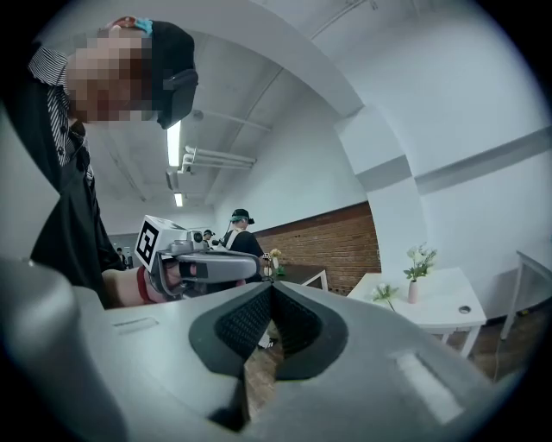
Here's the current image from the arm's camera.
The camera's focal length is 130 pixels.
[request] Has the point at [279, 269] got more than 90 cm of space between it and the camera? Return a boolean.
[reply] true
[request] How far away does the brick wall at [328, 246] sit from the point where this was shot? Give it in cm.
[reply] roughly 153.6 cm
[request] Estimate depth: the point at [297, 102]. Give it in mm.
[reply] roughly 1500 mm
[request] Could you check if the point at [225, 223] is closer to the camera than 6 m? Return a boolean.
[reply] true
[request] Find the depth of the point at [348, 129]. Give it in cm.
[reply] roughly 89.4 cm
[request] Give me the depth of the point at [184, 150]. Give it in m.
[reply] roughly 1.928 m
